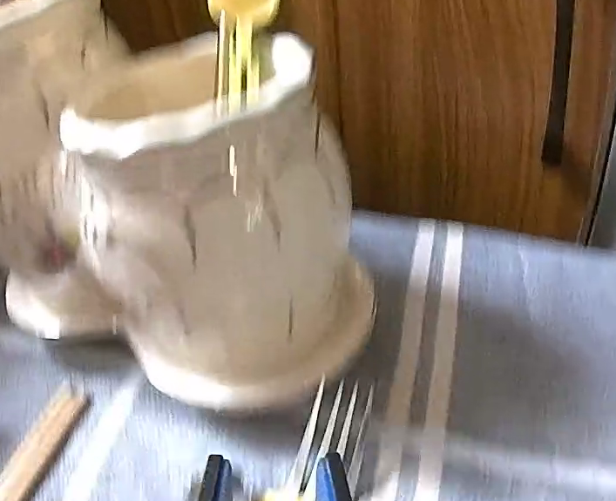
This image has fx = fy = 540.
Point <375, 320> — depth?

about 9.2 inches

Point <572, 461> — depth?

about 6.7 inches

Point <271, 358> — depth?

about 7.2 inches

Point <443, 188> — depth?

about 15.2 inches

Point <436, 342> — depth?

about 8.6 inches

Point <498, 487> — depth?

about 6.5 inches

